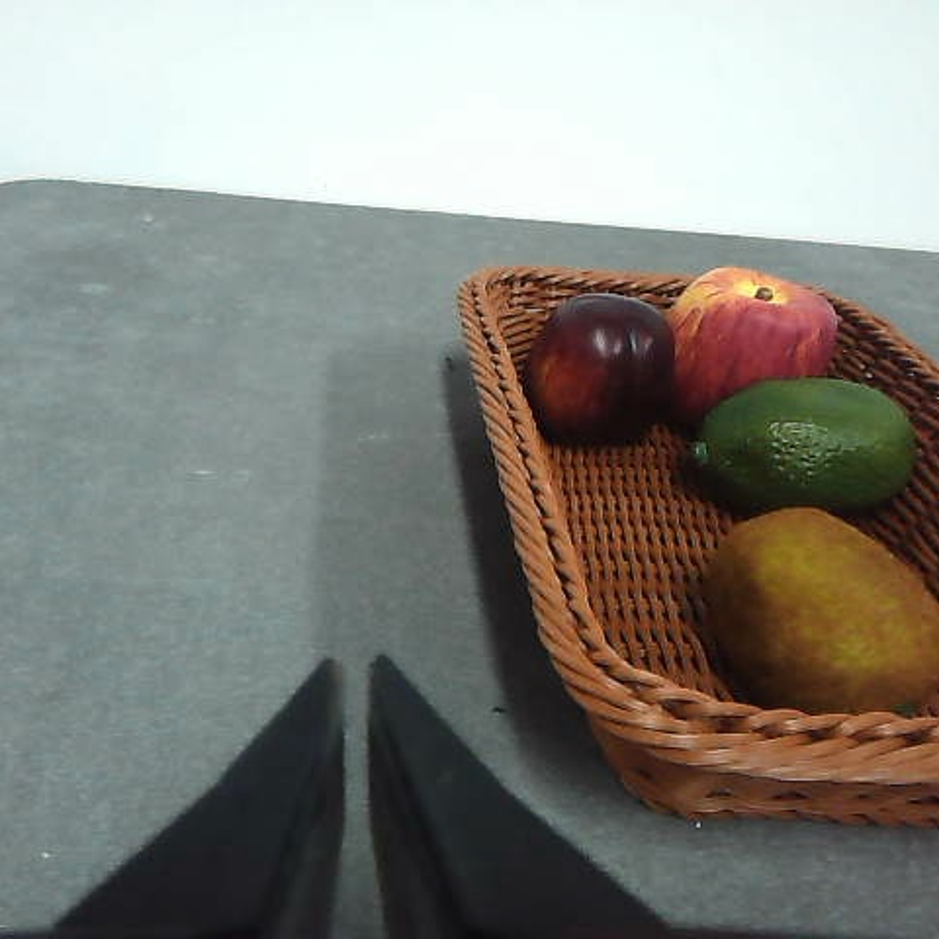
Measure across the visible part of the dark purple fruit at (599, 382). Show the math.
Actual size ~ 6.4 cm
Opposite edges: (599, 294), (599, 443)
Size in the image = 443 - 294 = 149 px
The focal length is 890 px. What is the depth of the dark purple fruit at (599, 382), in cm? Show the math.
Distance = focal length * actual size / size in the image = 890 * 6.4 / 149 = 38.2 cm
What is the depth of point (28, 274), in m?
0.538
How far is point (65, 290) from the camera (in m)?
0.525
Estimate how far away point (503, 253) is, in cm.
64.4
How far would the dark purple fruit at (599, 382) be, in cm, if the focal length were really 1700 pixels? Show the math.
Distance = focal length * actual size / size in the image = 1700 * 6.4 / 149 = 73.0 cm
